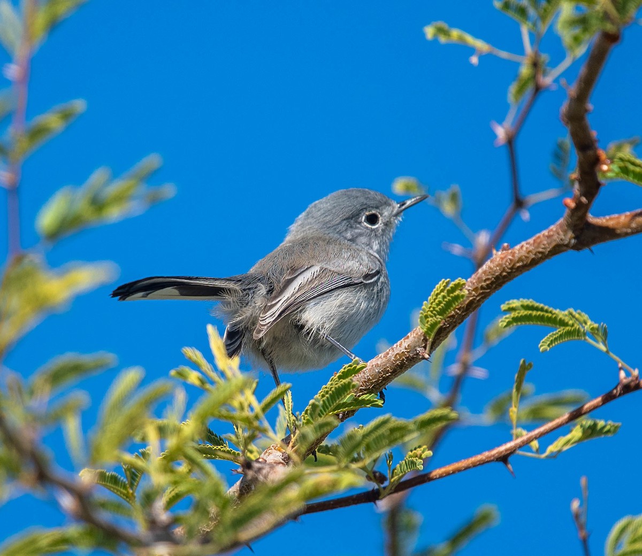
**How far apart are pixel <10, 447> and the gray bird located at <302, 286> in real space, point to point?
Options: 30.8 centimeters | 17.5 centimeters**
17.5 centimeters

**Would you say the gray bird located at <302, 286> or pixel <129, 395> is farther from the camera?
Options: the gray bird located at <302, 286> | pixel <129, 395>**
the gray bird located at <302, 286>

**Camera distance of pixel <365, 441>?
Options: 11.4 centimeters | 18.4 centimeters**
18.4 centimeters

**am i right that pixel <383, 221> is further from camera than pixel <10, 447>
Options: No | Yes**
Yes

